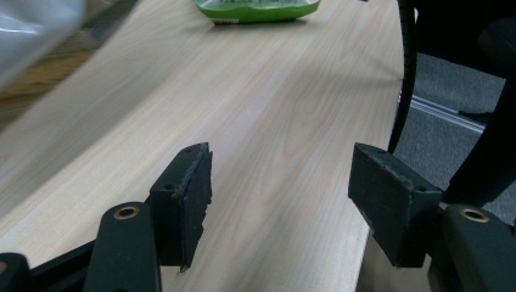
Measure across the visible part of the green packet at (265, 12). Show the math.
Real span ≈ 12.7 cm
Edge pixels: (202, 12), (312, 12)
Span in the image = 312 - 202 = 110 px
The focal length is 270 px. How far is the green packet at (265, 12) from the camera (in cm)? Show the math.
Depth = focal length · real span / span in the image = 270 · 12.7 / 110 = 31.2 cm
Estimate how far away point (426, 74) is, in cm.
135.5
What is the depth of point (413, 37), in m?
0.253
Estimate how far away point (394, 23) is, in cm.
34.9
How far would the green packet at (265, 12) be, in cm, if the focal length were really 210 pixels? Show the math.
Depth = focal length · real span / span in the image = 210 · 12.7 / 110 = 24.2 cm
